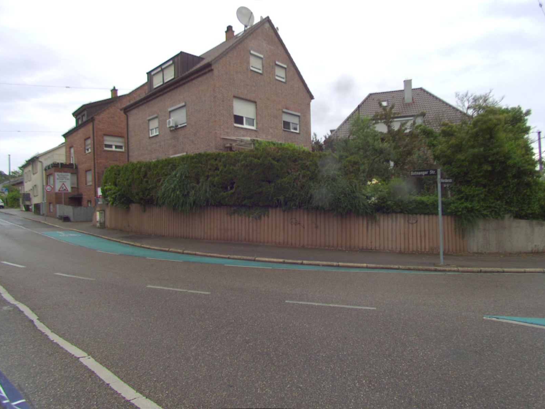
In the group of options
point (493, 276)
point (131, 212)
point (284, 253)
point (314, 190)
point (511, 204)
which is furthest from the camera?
point (131, 212)

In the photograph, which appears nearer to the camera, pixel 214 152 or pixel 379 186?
pixel 379 186

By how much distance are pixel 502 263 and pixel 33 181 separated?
48389 millimetres

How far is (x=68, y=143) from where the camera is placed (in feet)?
113

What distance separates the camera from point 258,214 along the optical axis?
1492cm

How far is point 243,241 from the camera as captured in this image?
15135 mm

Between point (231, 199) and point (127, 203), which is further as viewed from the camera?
point (127, 203)

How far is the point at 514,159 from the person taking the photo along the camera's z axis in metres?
13.3

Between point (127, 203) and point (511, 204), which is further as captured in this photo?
point (127, 203)

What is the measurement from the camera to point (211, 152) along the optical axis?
1809 cm

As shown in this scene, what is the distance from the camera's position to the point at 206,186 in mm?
15084

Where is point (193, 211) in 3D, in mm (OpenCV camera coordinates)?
(-3759, 301, 15933)

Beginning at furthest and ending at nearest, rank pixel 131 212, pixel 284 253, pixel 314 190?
1. pixel 131 212
2. pixel 314 190
3. pixel 284 253

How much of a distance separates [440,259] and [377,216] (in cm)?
292

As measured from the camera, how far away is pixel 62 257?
11.0 meters

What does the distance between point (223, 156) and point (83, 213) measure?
18.8m

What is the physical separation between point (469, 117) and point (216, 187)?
1110cm

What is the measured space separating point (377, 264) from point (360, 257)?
172 centimetres

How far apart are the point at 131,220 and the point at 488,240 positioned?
58.2 feet

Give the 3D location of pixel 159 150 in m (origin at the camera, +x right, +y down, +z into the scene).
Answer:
(-7.32, -3.43, 21.76)

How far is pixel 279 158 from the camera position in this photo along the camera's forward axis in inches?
561

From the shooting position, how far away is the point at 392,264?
10.4 meters

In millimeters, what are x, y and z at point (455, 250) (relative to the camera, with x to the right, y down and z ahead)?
(7749, 1866, 14683)
